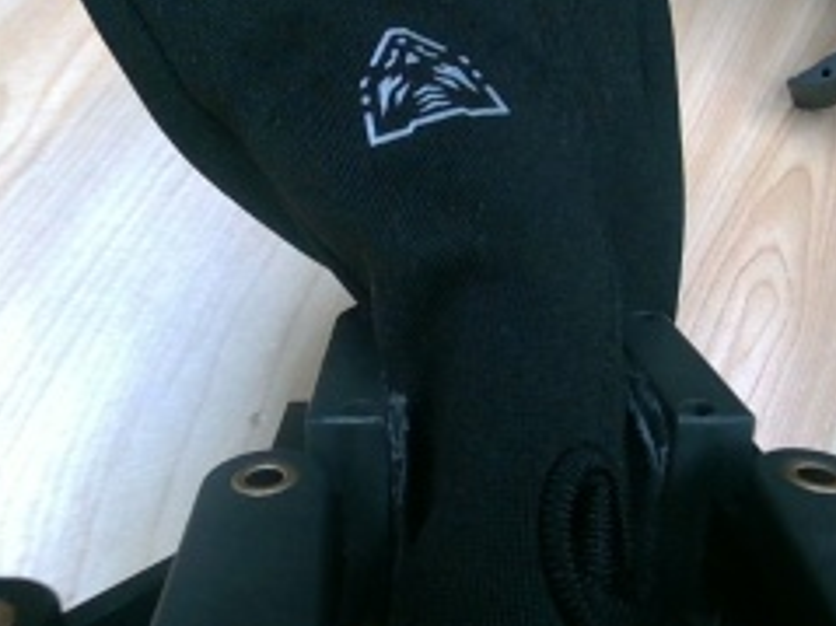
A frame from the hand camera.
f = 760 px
Hey, how would you shift the white triangle logo at 431,85 so it ends up where the glove at 470,162 is? Use the camera's left/right, up/down and forward/back.
=> right 0.005 m; down 0.011 m; back 0.003 m
Does the white triangle logo measure narrower than 0.034 m?
=> yep
